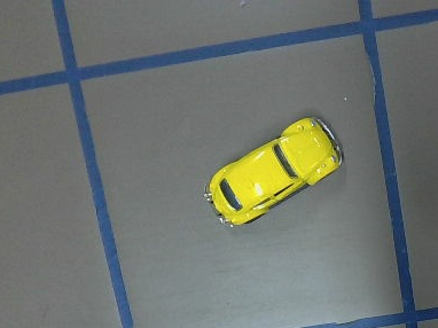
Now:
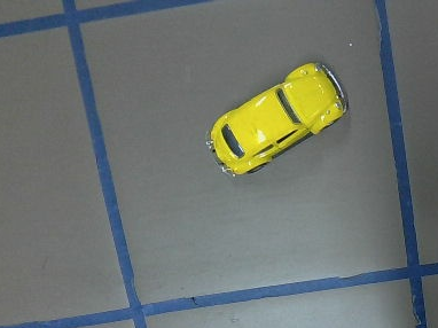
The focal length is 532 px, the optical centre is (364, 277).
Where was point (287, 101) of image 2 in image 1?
[283, 155]
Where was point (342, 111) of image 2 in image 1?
[337, 164]
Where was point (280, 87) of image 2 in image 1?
[277, 142]
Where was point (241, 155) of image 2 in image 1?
[239, 208]
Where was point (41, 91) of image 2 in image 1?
[43, 145]
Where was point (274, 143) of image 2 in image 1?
[271, 197]
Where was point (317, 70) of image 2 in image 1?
[312, 125]
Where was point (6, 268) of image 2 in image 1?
[7, 318]
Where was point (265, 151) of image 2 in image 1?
[262, 204]
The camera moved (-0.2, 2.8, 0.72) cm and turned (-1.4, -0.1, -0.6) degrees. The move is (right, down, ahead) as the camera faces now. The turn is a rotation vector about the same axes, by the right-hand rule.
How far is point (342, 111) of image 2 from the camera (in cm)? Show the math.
Match in image 1: (337, 164)
Lens distortion: small
With the camera's turn undone = (337, 164) rotated by (1.4, 0.1, 0.6) degrees = (339, 150)
Disparity in y = 150 − 111 = 39 px
Pixels from centre = 150 − 277 = -127 px
Depth = (focal length × move down − pixels from centre × move ahead) ÷ disparity = (532 × 2.8 − (-127) × 0.72) ÷ 39 = (1489.6 − (-91.44)) ÷ 39 = 1581.04 ÷ 39 = 40.5 cm
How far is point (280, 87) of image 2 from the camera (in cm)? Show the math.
Match in image 1: (277, 142)
Lens distortion: small
With the camera's turn undone = (277, 142) rotated by (1.4, 0.1, 0.6) degrees = (279, 127)
Disparity in y = 127 − 87 = 40 px
Pixels from centre = 127 − 277 = -150 px
Depth = (focal length × move down − pixels from centre × move ahead) ÷ disparity = (532 × 2.8 − (-150) × 0.72) ÷ 40 = (1489.6 − (-108)) ÷ 40 = 1597.6 ÷ 40 = 39.9 cm
